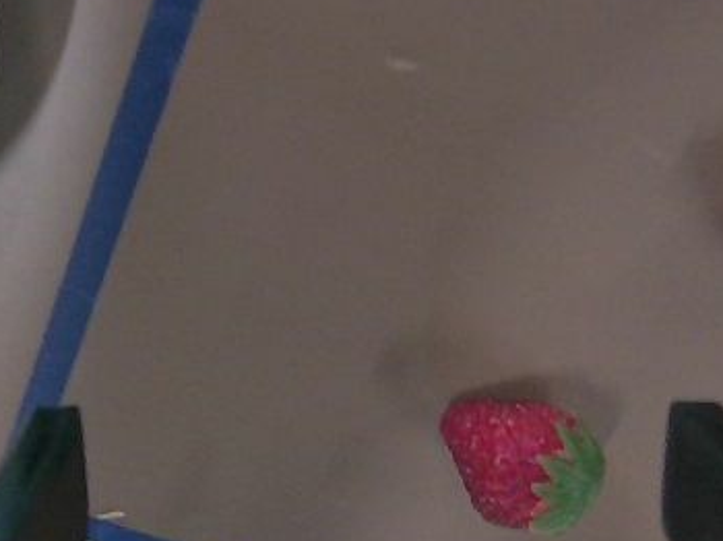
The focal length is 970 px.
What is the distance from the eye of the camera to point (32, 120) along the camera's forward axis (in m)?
0.219

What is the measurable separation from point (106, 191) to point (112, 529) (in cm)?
10.9

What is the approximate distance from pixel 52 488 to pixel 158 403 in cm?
13.3

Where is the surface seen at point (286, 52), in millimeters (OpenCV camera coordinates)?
(-17, -48, 210)

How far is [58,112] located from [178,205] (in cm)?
3.5

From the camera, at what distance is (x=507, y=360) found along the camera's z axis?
0.250 m

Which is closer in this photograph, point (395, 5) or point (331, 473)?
point (395, 5)

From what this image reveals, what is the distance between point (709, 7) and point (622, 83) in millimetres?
23

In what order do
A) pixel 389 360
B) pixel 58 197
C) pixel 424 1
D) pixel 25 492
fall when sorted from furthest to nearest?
1. pixel 389 360
2. pixel 58 197
3. pixel 424 1
4. pixel 25 492

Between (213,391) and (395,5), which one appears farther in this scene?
(213,391)

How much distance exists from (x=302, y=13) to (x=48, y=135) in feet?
0.219

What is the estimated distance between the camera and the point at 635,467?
0.266m

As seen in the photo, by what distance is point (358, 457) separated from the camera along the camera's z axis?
0.875 ft

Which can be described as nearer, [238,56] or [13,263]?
[238,56]

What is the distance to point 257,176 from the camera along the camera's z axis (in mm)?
225

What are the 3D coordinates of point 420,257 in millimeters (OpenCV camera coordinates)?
(14, -3, 235)

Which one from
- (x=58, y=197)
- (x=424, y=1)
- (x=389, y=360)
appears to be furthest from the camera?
(x=389, y=360)

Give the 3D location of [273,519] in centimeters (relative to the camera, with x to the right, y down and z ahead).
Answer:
(-2.5, 7.0, 27.9)

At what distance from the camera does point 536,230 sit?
9.09 inches

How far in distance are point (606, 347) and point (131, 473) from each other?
0.133 metres

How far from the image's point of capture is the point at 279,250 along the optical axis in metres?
0.235

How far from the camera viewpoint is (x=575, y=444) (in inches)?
9.50

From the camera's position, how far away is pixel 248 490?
27.4cm
